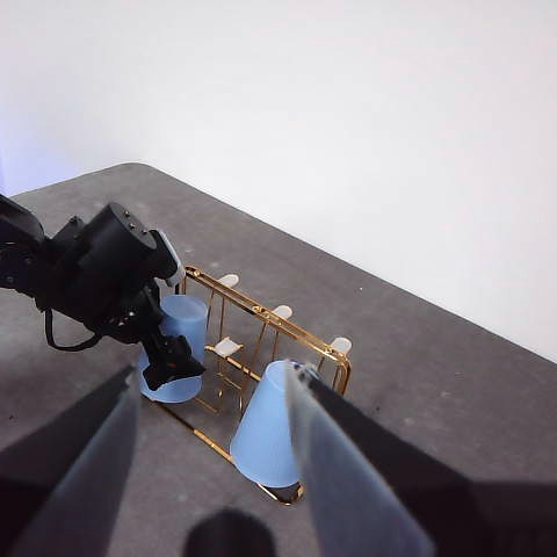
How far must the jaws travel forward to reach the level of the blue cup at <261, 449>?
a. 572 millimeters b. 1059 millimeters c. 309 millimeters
c

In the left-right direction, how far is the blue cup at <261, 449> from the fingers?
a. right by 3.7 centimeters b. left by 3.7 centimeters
a

